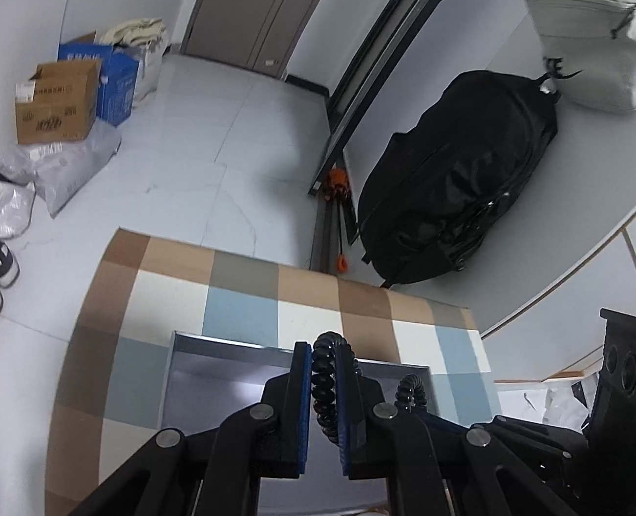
Range to the surface at column 539, row 227? Use a full sentence. Answer: Judging by eye, the surface at column 539, row 227 is 0.391 meters from the camera.
camera to the surface at column 262, row 215 distance pls
Use a full sentence. Answer: The surface at column 262, row 215 appears at a camera distance of 0.966 meters.
Is it more than 3.4 meters from the camera to the surface at column 317, row 122? Reply YES or NO. Answer: NO
What's the camera depth reading for the surface at column 285, row 271? Use a full sentence. Answer: The distance from the camera to the surface at column 285, row 271 is 0.291 meters.
Can you tell how far the surface at column 174, row 129 is from the camera? Use a full sentence. Answer: From the viewpoint of this photo, the surface at column 174, row 129 is 1.078 meters away.
I want the one farther from the camera, the surface at column 108, row 405 or the surface at column 260, row 460. Use a full sentence. Answer: Between the surface at column 260, row 460 and the surface at column 108, row 405, the one that lies farther from the camera is the surface at column 108, row 405.
Based on this photo, what's the distance between the surface at column 260, row 460 and the surface at column 174, row 129? Use a full sentence. Answer: distance from the surface at column 260, row 460 to the surface at column 174, row 129 is roughly 1.318 meters
